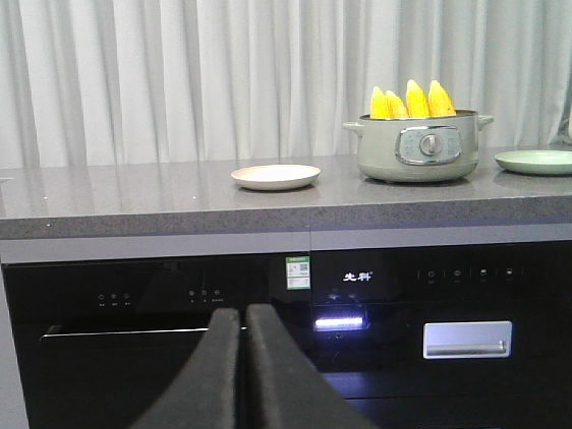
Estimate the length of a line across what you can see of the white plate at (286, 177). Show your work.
Actual span ≈ 19.1 cm
Opposite edges: (232, 177), (317, 177)
Span in pixels = 317 - 232 = 85 px
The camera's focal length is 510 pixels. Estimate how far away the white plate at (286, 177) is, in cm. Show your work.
Depth = focal length · actual span / span in pixels = 510 · 19.1 / 85 = 114.6 cm
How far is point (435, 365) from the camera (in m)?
0.977
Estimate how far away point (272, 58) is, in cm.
143.7
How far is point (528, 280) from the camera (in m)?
0.927
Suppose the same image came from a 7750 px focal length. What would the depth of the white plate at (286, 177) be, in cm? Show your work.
Depth = focal length · actual span / span in pixels = 7750 · 19.1 / 85 = 1741.5 cm
